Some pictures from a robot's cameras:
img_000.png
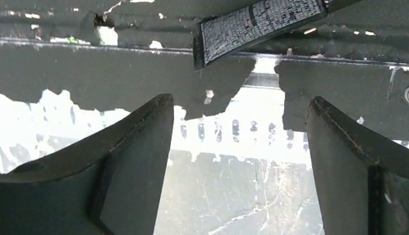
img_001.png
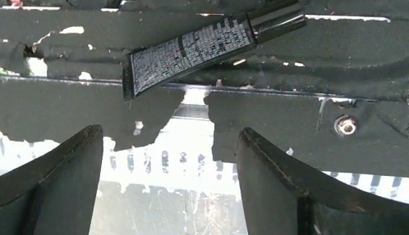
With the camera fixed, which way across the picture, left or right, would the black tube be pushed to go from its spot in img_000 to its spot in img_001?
left
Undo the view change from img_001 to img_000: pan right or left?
right
